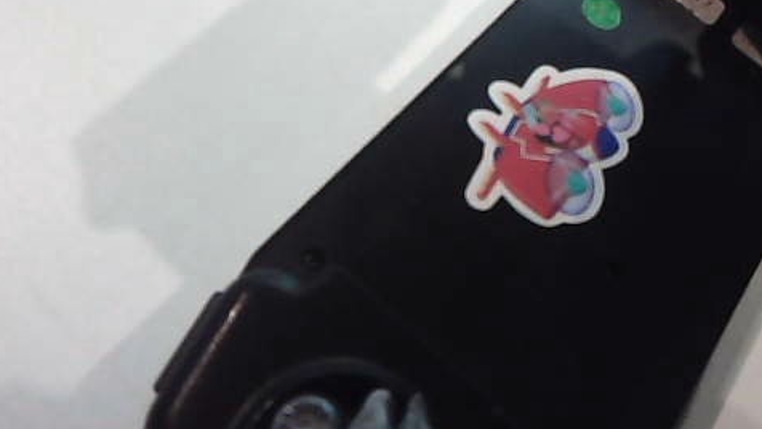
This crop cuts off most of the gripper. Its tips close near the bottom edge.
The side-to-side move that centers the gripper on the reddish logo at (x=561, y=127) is 1in to the right.
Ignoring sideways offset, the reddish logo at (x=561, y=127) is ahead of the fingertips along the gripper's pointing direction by 3in.
